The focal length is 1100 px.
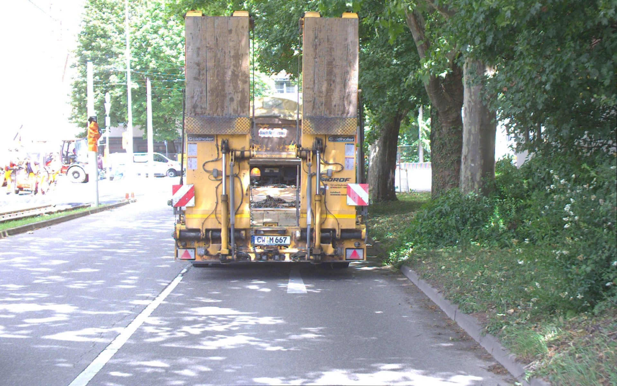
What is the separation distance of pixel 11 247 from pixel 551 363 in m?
13.8

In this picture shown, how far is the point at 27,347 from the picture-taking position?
911 centimetres

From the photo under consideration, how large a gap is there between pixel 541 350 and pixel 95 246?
1349cm

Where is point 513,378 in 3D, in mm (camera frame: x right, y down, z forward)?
(1478, 1343, 7871)

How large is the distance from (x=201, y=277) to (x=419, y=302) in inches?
142

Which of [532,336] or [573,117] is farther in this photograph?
[573,117]

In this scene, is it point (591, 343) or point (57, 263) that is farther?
point (57, 263)

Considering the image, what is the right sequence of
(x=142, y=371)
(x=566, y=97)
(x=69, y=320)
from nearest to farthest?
(x=142, y=371)
(x=566, y=97)
(x=69, y=320)

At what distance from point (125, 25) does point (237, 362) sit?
73452 millimetres

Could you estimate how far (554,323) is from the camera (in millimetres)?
8903

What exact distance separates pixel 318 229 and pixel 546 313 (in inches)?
208

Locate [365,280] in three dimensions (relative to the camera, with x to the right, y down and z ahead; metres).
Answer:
(0.78, 1.19, 14.53)

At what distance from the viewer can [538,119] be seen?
1040 centimetres

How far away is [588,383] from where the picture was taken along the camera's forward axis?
628 cm

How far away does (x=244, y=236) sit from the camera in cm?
1399

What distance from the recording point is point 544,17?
799 cm

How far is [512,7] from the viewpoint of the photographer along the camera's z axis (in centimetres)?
818

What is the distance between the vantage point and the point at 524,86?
9.80 m

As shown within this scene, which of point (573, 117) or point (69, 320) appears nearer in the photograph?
point (573, 117)

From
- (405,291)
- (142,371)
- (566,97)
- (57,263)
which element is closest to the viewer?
(142,371)

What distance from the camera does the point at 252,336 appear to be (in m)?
9.79

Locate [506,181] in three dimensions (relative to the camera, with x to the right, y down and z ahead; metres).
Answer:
(3.15, -0.12, 17.33)

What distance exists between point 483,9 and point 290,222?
5.73m
